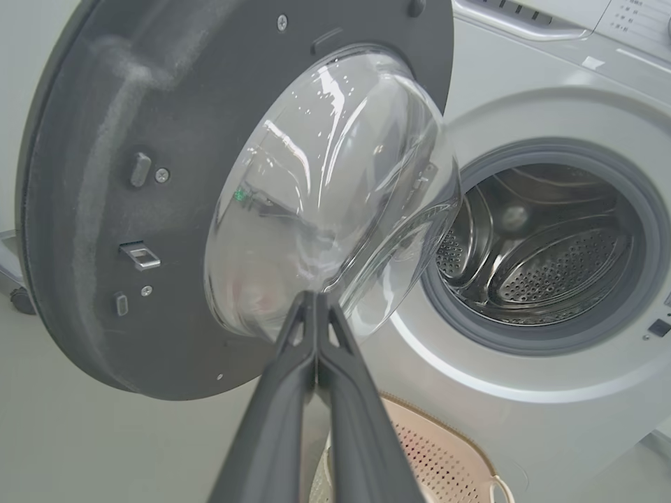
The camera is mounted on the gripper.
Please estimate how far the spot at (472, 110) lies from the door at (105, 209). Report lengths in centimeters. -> 46.7
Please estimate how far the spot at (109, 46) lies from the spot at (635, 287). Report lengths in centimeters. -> 61.2
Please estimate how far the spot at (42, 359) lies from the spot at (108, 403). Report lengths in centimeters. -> 14.5
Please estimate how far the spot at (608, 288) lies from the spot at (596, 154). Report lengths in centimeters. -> 19.2
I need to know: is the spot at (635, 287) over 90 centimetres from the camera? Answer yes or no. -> No
